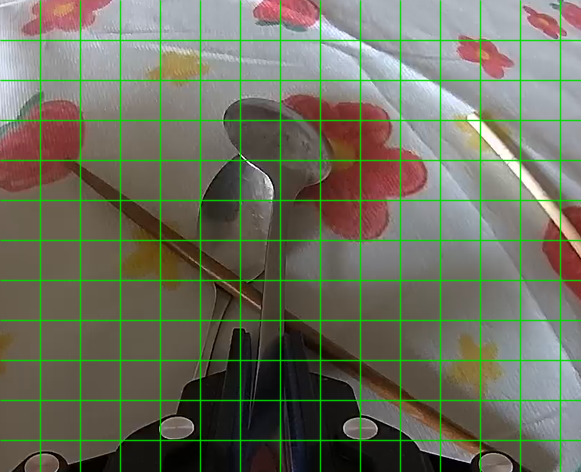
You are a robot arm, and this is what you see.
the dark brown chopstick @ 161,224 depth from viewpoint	14 cm
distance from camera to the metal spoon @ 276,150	15 cm
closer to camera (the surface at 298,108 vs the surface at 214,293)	the surface at 214,293
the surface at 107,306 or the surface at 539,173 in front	the surface at 107,306
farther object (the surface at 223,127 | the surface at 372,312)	the surface at 223,127
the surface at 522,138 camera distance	18 cm
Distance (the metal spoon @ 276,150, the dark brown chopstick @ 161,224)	5 cm
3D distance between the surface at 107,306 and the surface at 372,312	8 cm
